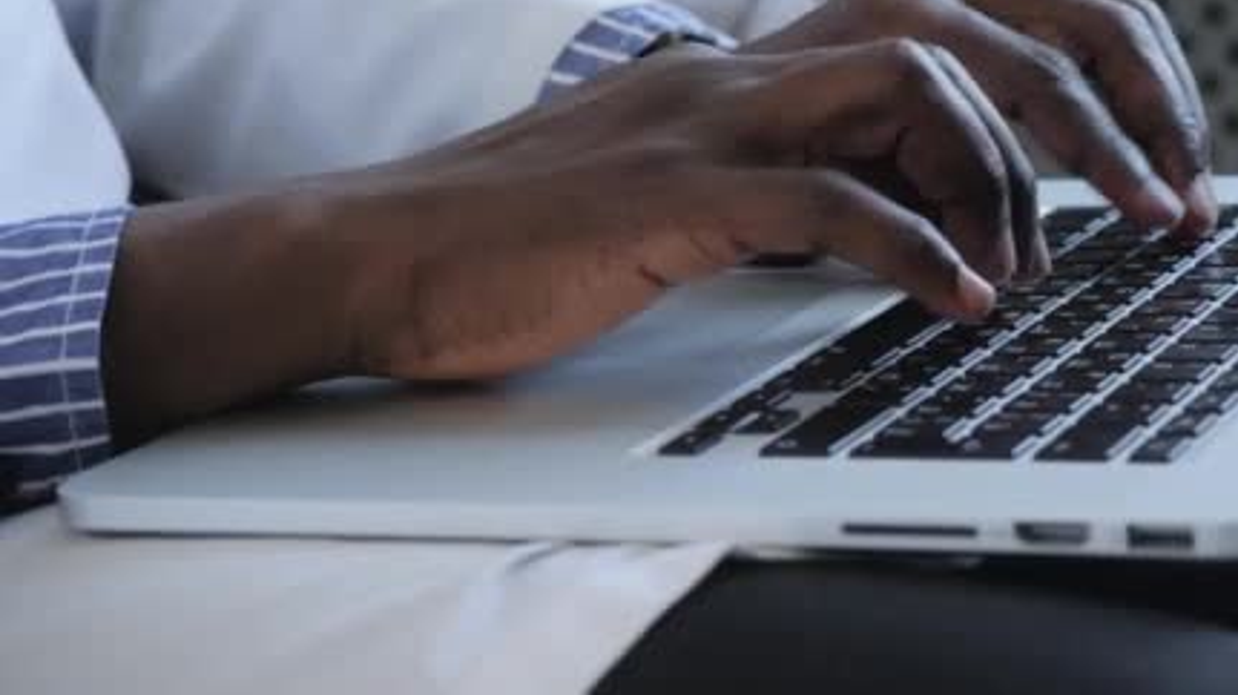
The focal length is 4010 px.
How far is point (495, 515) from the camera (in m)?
0.719
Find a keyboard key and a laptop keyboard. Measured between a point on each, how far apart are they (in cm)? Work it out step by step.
Keyboard key: at (825, 429), depth ≈ 76.1 cm
Laptop keyboard: at (1075, 348), depth ≈ 83.4 cm
Gap in the image plane ≈ 5.3 cm
Depth gap = 83.4 − 76.1 = 7.3 cm
Distance = √(gap in the image plane² + depth gap²) = √(5.3² + 7.3²) = 9.0 cm
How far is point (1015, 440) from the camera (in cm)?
74.3
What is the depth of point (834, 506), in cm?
70.5
